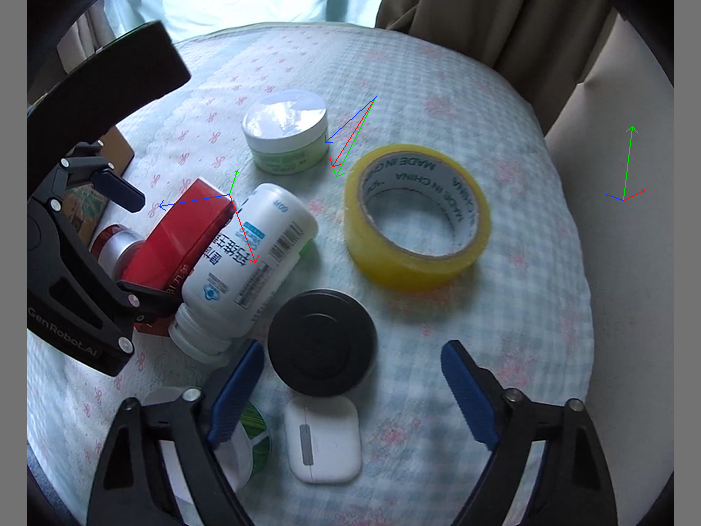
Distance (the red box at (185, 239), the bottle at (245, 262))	5 cm
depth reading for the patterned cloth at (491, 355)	16 cm
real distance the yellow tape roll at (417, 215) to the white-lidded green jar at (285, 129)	12 cm
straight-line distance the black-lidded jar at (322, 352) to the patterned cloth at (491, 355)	13 cm
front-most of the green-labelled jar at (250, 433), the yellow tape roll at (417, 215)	The green-labelled jar
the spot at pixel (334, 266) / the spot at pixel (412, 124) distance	18 cm
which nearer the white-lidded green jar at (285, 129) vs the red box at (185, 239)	The red box
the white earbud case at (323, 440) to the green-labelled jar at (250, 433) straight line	4 cm
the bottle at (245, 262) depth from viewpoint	13 cm
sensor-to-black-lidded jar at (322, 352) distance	12 cm
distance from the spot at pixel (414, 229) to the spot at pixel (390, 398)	12 cm
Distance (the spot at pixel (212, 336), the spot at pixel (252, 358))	5 cm
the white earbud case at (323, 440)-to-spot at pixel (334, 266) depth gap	5 cm
